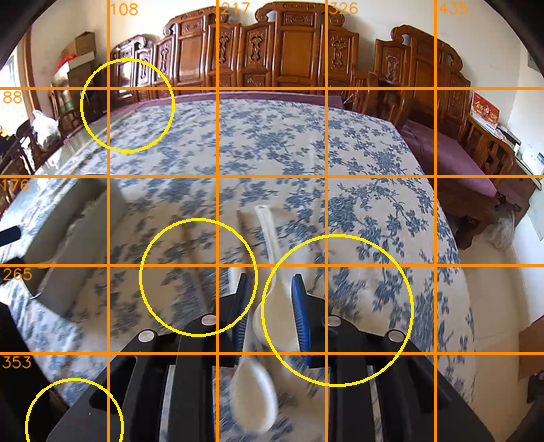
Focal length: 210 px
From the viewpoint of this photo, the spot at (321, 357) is 64mm away.
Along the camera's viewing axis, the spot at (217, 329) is 75mm out.
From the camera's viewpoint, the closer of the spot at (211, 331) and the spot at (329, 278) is the spot at (211, 331).
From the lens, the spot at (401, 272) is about 200mm away.
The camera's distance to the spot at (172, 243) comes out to 224mm.
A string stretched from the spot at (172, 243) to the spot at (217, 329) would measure 177mm.
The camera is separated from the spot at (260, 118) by 456mm.
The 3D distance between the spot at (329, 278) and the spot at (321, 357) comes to 141mm.
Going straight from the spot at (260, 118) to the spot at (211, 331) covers 491mm.
